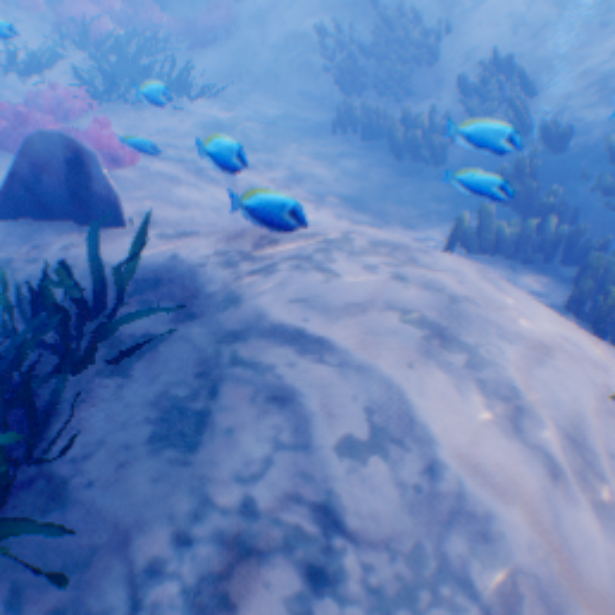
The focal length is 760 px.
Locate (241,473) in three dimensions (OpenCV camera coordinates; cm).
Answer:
(-39, 96, 427)

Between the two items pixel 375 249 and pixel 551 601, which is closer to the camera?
pixel 551 601

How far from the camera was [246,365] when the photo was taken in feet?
15.7

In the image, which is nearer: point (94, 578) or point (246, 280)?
point (94, 578)

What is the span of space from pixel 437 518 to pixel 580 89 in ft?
33.1

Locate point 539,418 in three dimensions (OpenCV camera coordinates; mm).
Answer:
(1357, 691, 4796)

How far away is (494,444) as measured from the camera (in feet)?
14.8

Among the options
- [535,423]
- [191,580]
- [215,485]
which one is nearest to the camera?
[191,580]

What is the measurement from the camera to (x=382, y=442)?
439cm

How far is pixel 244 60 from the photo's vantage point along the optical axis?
57.7 feet

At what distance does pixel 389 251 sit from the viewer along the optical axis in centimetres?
619

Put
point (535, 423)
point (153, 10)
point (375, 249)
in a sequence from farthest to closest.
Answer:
point (153, 10) → point (375, 249) → point (535, 423)

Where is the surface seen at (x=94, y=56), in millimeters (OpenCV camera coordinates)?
(-4794, -5481, 16857)

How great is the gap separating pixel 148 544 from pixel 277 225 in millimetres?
3236

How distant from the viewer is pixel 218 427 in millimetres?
4482

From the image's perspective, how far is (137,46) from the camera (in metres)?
17.8

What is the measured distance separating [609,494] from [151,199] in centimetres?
640

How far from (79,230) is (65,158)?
728 millimetres

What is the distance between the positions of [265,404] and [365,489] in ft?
2.59

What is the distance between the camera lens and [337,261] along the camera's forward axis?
19.5ft

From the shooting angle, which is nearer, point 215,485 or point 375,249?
point 215,485

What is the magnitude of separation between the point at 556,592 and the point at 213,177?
807 centimetres

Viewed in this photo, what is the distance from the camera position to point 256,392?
15.2 feet
